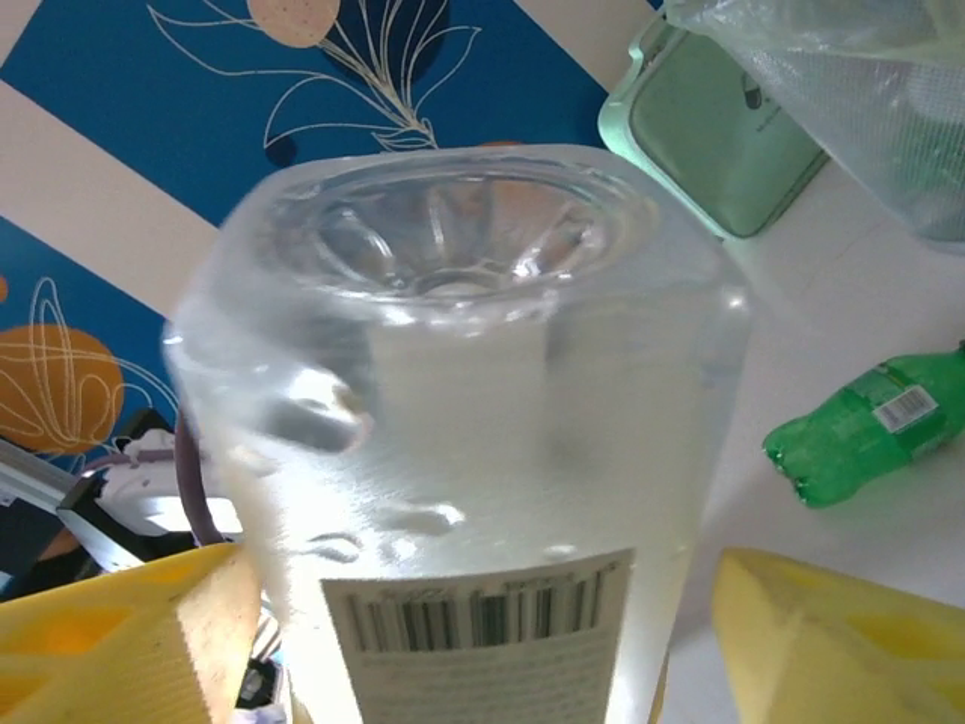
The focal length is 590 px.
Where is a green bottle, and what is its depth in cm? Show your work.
Location: (875, 430)
Edge pixels: (853, 380), (902, 467)
Apparent span = sqrt((902 - 853)^2 + (467 - 380)^2) = 100 px
Real span ≈ 6.1 cm
Depth = focal length * real span / apparent span = 590 * 6.1 / 100 = 36.0 cm
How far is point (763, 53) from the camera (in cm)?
38.1
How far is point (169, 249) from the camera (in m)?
0.67
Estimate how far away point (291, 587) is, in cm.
8.1
